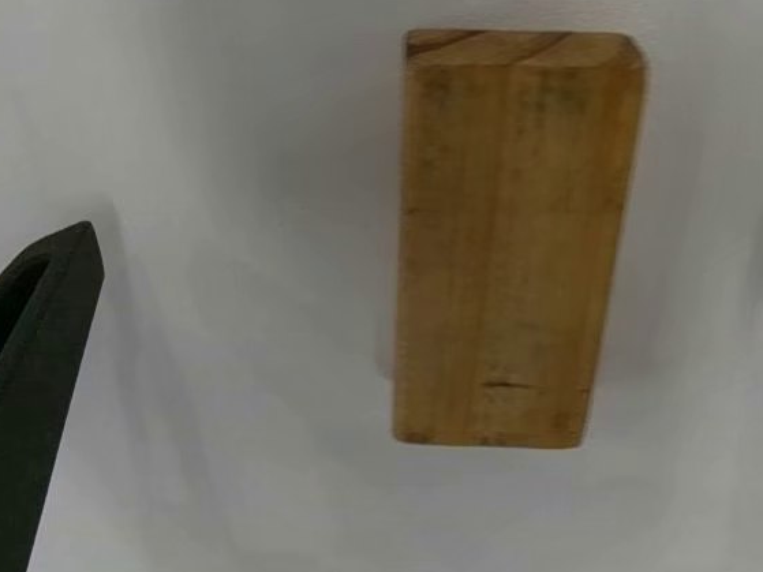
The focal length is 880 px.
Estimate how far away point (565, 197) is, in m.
0.126
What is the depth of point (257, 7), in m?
0.144
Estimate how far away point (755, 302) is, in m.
0.165
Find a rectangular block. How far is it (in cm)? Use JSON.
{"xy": [520, 97], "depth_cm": 12.0}
